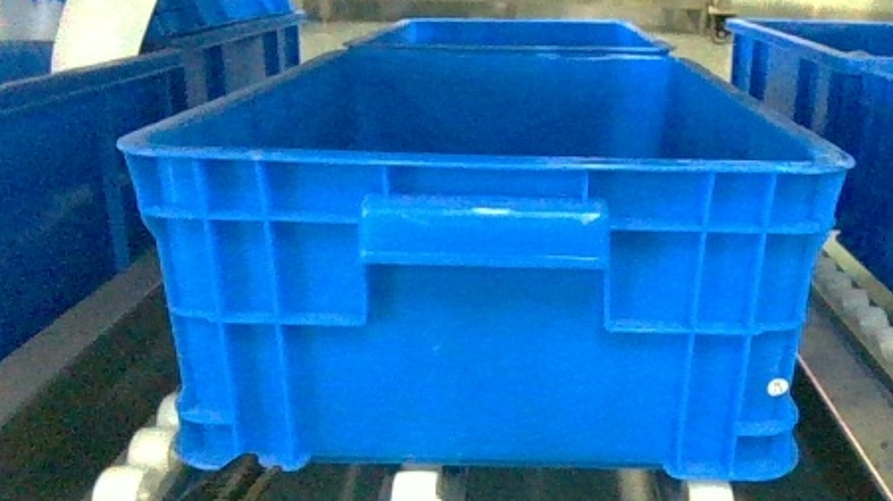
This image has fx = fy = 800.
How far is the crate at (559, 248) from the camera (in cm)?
34.6
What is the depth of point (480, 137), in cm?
74.0
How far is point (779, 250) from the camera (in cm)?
34.5
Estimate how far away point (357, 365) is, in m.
0.366
